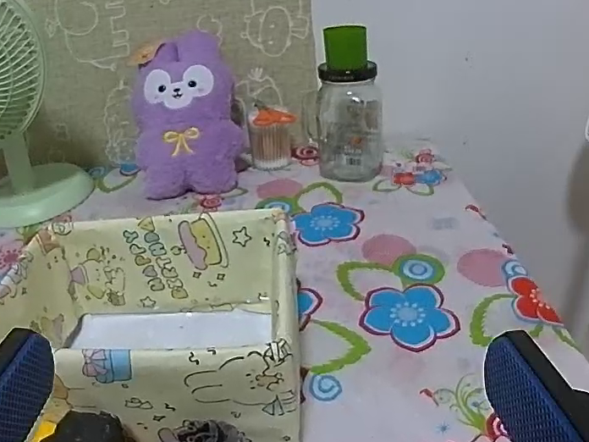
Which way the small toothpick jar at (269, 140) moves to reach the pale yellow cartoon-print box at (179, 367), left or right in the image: left.
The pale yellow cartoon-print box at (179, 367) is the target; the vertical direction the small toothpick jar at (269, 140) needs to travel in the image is down.
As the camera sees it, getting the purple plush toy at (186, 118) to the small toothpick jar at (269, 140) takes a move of 0.102 m to the right, 0.024 m down and 0.051 m forward.
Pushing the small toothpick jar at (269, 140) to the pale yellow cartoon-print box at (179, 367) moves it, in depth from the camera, closer
